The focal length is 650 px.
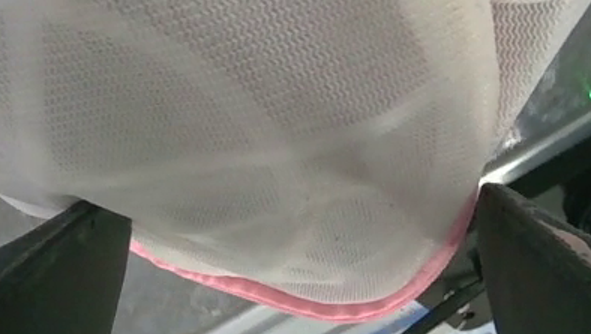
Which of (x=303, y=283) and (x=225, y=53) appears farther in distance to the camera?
(x=303, y=283)

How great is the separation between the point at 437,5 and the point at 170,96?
0.05 meters

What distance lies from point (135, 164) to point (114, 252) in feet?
0.09

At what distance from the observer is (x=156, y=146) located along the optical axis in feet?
0.39

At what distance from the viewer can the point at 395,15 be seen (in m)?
0.10

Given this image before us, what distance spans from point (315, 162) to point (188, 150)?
0.02m

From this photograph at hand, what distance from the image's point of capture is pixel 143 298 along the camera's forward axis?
25.0 centimetres

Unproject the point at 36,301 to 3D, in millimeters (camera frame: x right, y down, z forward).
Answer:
(-39, 20, 99)

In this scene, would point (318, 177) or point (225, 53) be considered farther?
point (318, 177)

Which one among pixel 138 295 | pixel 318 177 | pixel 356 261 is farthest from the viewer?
pixel 138 295

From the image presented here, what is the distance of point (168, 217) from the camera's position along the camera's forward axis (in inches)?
5.28

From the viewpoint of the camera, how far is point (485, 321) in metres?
0.29

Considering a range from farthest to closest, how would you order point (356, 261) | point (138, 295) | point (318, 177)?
point (138, 295) > point (356, 261) > point (318, 177)

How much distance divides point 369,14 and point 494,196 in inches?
2.15

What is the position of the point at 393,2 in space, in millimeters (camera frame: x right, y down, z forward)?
(15, -25, 98)

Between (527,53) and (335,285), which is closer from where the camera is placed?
(527,53)

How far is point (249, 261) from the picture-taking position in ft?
0.48

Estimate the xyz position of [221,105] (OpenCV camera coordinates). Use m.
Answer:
(-0.013, -0.011, 0.110)

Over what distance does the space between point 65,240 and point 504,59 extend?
0.273 feet

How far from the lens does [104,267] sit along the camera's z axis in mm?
130

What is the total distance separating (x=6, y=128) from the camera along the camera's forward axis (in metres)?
0.12

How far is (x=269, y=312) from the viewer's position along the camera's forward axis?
0.888 ft

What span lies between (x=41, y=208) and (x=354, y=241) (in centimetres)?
6.7
